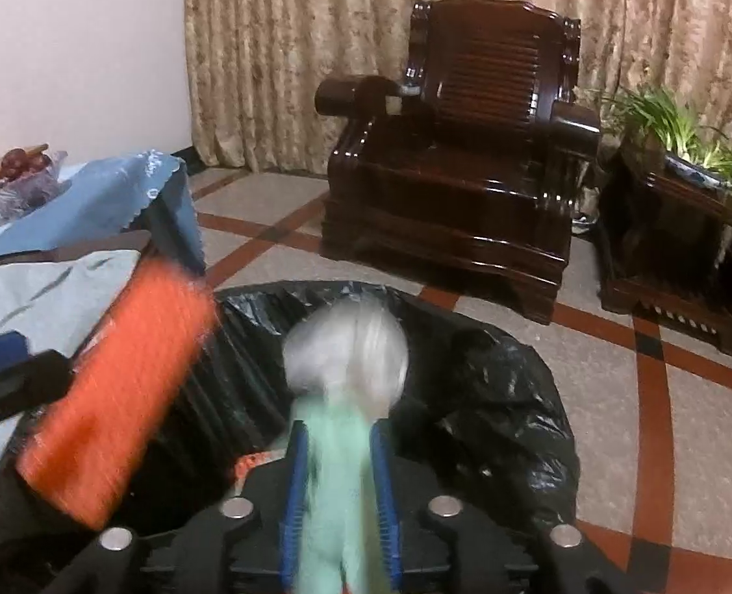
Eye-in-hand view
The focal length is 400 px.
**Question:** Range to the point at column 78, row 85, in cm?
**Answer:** 148.4 cm.

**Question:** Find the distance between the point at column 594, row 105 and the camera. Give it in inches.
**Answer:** 50.6 in.

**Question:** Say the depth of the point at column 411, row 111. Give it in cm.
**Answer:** 151.0 cm.

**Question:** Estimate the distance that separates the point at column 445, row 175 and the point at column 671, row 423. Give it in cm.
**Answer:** 93.5 cm.

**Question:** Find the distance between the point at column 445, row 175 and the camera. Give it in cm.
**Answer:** 109.9 cm.

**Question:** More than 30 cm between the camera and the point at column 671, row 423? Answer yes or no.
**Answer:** Yes.

